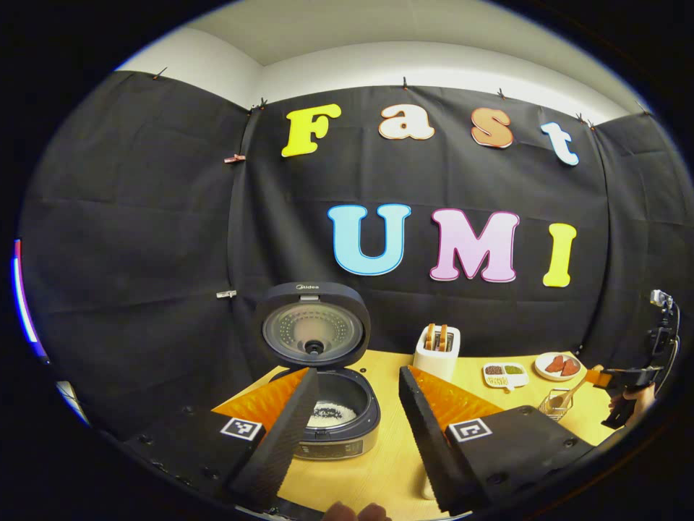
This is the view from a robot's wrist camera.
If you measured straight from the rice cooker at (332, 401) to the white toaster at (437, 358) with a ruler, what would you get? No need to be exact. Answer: 305 millimetres
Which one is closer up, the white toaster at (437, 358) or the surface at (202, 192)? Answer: the white toaster at (437, 358)
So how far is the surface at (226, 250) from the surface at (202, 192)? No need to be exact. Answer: 335 millimetres
